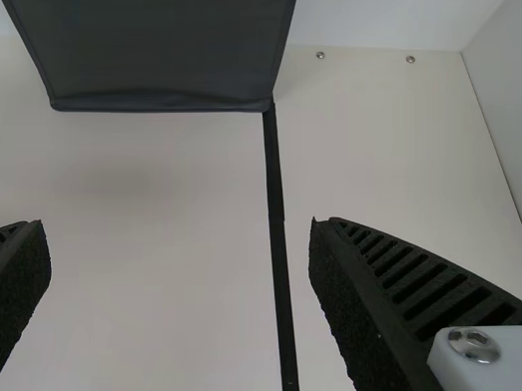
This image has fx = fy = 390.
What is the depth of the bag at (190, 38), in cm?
43.0
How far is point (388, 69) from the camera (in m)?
0.58
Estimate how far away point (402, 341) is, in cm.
7.0
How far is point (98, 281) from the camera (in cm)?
43.2
